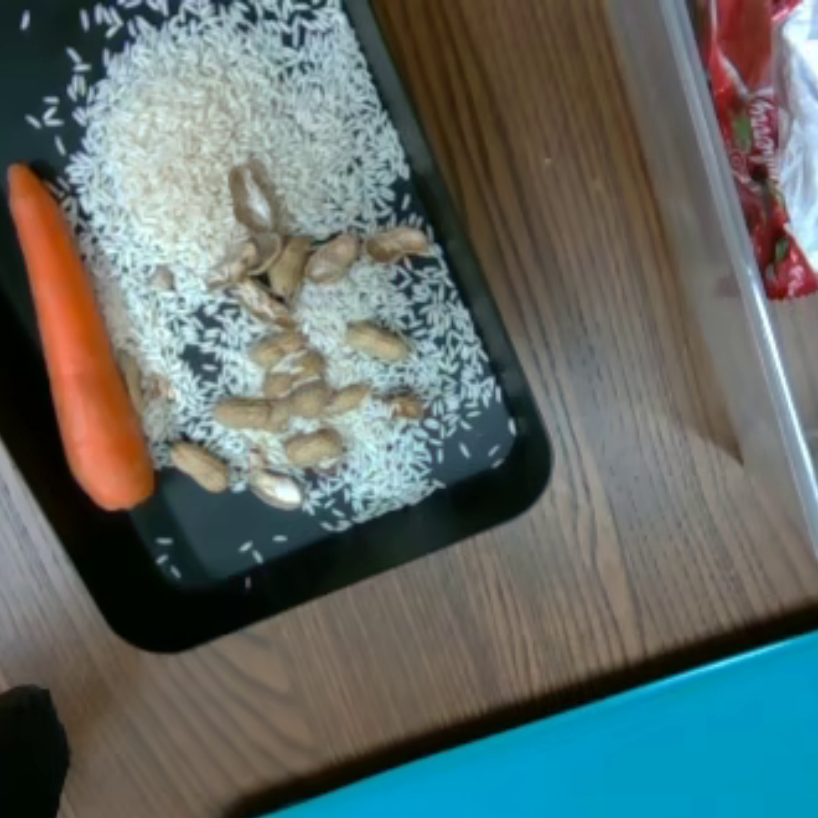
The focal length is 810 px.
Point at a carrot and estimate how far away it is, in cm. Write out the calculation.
Pixel: (102, 432)
Edges: (12, 167), (126, 508)
Span in the image = sqrt((126 - 12)^2 + (508 - 167)^2) = 360 px
Real span ≈ 13.5 cm
Depth = focal length * real span / span in the image = 810 * 13.5 / 360 = 30.4 cm
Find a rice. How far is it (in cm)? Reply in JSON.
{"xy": [234, 85], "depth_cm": 29.6}
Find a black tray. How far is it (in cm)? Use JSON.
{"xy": [179, 586], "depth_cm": 35.2}
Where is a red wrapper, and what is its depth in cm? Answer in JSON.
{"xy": [752, 135], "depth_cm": 27.1}
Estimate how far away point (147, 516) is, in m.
0.342
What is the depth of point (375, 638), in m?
0.362
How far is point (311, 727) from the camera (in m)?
0.372
